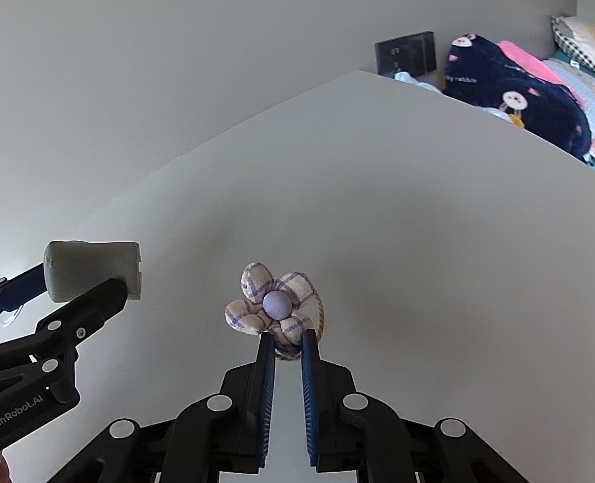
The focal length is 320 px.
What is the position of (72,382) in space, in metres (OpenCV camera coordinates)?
(-0.084, 0.051, 0.086)

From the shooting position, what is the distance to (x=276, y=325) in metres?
0.136

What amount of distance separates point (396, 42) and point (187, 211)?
1.486ft

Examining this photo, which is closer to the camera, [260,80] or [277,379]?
[277,379]

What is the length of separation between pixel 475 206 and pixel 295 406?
0.197m

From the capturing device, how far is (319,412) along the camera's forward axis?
7.3 centimetres

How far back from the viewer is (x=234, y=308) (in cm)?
13.8

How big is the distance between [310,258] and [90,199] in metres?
0.284

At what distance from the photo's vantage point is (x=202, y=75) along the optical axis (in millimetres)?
328

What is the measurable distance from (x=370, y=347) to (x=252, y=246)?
0.117m

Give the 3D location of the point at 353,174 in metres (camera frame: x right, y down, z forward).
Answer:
(0.050, -0.060, 0.273)

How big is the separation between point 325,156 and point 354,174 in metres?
0.041

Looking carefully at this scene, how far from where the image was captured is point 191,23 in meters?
0.280

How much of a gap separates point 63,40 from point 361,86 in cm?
37.9

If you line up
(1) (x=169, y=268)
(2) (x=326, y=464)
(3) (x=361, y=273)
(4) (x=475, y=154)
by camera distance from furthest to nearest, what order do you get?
(4) (x=475, y=154)
(1) (x=169, y=268)
(3) (x=361, y=273)
(2) (x=326, y=464)

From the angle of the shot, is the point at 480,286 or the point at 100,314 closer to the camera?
the point at 100,314

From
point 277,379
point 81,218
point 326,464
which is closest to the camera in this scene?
point 326,464

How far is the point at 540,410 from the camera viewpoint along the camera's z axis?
11.8 centimetres

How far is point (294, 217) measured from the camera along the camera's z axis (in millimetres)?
251

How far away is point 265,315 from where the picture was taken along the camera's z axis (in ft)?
0.457

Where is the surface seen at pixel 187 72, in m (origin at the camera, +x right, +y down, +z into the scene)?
(-0.126, -0.200, 0.314)

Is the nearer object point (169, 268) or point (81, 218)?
point (169, 268)

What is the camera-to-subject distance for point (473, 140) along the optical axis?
281mm
